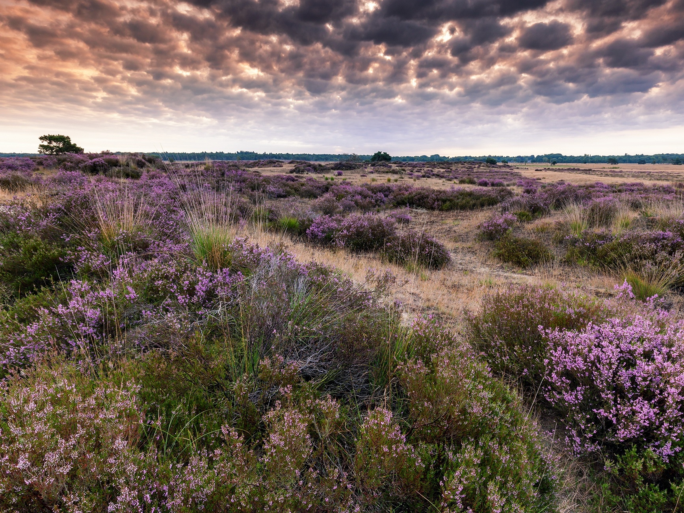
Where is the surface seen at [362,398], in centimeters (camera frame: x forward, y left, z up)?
(292, -20, -130)

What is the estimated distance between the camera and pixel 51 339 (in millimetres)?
2948

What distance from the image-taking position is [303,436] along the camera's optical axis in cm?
182

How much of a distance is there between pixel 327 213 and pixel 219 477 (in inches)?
493

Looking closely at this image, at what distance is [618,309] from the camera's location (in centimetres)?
381

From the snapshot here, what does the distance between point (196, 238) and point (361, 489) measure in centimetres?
428

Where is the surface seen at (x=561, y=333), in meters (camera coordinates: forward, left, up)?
(3.26, -2.35, -0.83)

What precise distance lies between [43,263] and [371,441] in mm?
5448

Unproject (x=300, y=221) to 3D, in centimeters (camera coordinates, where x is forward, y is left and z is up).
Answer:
(1122, 136, 121)

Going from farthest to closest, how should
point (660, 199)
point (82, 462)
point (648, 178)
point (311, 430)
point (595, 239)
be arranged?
point (648, 178)
point (660, 199)
point (595, 239)
point (311, 430)
point (82, 462)

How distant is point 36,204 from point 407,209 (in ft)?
43.8

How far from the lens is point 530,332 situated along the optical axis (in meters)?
3.73

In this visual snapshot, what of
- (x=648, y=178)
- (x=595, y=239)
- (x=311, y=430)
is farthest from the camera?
(x=648, y=178)

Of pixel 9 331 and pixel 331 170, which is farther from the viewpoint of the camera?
pixel 331 170

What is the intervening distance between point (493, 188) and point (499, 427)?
21.7 meters

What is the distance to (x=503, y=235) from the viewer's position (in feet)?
33.7

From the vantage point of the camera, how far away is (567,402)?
281 centimetres

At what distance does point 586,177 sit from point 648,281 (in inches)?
1598

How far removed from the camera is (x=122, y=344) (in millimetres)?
3181

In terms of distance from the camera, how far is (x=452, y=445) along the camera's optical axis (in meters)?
2.10

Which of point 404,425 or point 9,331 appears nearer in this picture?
point 404,425

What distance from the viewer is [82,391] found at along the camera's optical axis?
220 cm

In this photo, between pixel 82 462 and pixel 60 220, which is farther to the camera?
pixel 60 220
